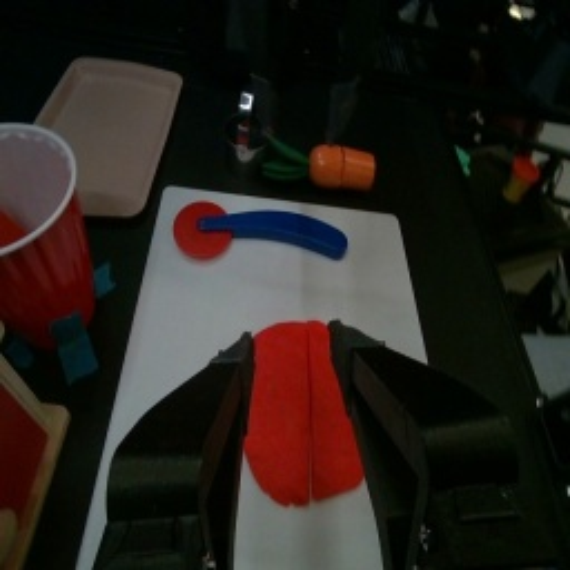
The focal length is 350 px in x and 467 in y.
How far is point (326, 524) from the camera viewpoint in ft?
0.885

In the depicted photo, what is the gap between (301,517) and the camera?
272 mm

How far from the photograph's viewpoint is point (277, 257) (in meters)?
0.401

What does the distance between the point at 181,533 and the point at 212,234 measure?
35.1 centimetres

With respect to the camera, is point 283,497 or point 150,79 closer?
point 283,497

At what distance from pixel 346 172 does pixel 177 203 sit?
8.57 inches

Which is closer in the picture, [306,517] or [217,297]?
[306,517]

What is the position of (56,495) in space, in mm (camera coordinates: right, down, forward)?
(-177, 120, 266)

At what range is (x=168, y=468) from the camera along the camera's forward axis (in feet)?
0.230

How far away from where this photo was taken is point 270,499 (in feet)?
0.908

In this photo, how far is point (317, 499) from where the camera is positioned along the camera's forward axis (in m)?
0.279

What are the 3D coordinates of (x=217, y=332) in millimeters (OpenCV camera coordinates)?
(-69, 34, 348)

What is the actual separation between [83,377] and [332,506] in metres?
0.233

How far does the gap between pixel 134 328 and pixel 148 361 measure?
33mm

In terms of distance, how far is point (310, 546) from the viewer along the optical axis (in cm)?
26.0

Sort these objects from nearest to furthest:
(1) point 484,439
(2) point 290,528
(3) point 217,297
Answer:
(1) point 484,439 → (2) point 290,528 → (3) point 217,297

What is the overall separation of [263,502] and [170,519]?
22.6 cm

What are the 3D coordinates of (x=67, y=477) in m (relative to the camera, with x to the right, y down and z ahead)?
(-0.172, 0.113, 0.273)

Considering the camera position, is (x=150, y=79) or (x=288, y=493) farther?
(x=150, y=79)

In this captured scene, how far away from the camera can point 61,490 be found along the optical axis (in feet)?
0.879

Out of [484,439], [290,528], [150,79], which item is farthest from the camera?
[150,79]

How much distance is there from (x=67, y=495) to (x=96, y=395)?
6.2cm

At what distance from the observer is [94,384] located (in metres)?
0.310
